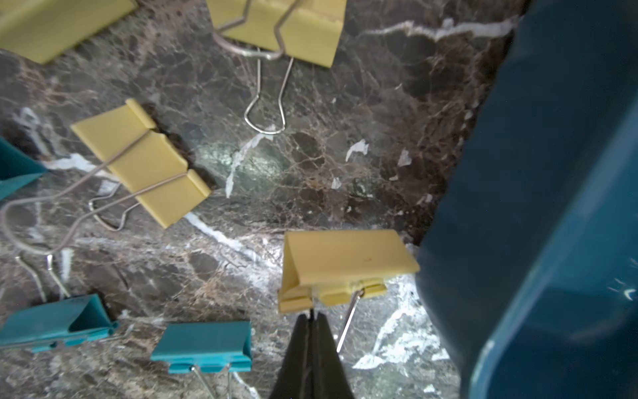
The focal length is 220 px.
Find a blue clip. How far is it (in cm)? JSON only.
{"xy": [209, 346], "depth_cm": 12.4}
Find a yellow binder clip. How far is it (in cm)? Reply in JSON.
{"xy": [140, 157], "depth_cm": 9.6}
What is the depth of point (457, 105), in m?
0.106
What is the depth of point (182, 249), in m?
0.124
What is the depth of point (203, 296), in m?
0.133
